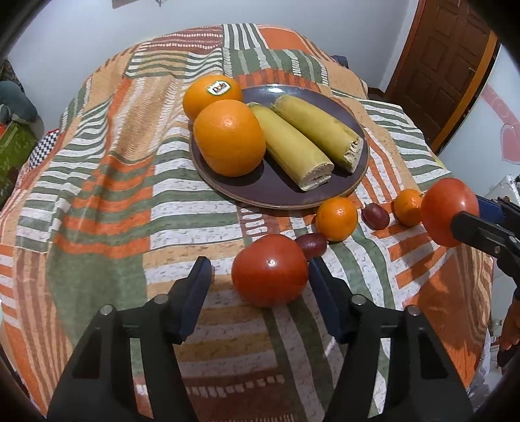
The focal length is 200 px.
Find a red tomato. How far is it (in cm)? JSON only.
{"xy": [269, 271], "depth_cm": 10.1}
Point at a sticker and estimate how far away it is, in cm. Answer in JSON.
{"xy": [219, 87], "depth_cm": 15.7}
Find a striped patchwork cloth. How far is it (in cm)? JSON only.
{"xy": [114, 217], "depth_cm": 15.6}
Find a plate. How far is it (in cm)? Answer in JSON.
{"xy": [268, 188], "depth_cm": 17.2}
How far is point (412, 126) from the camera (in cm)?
28.2
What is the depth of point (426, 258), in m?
0.131
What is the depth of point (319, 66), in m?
0.329
